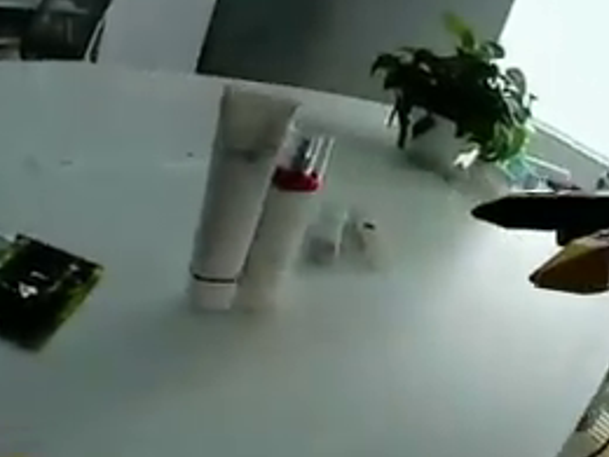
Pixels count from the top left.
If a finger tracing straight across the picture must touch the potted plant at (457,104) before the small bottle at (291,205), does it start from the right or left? right
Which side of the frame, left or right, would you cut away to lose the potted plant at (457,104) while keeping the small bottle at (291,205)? right
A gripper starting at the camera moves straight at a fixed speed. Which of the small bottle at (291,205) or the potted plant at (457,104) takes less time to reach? the small bottle
